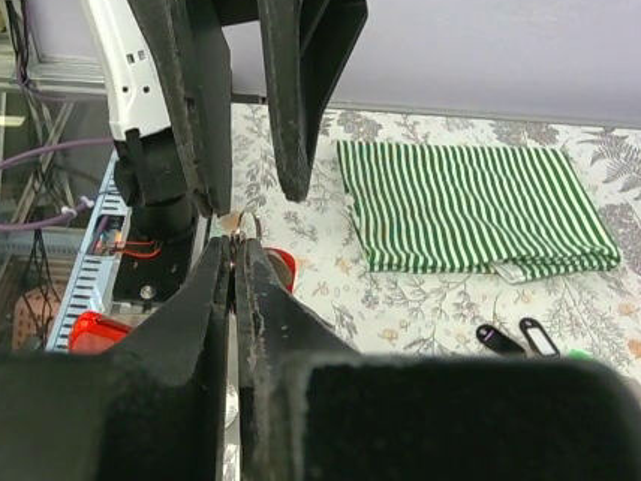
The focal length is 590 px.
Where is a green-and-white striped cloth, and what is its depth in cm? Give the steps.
Position in the image: (508, 210)
Endpoints: (353, 209), (598, 218)
Size in pixels = sqrt((598 - 353)^2 + (218 - 209)^2) = 245 px
True size: about 26.9 cm
Depth = focal length * true size / size in pixels = 590 * 26.9 / 245 = 64.8 cm
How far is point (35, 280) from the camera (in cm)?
59.0
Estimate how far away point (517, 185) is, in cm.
68.3
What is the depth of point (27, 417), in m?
0.032
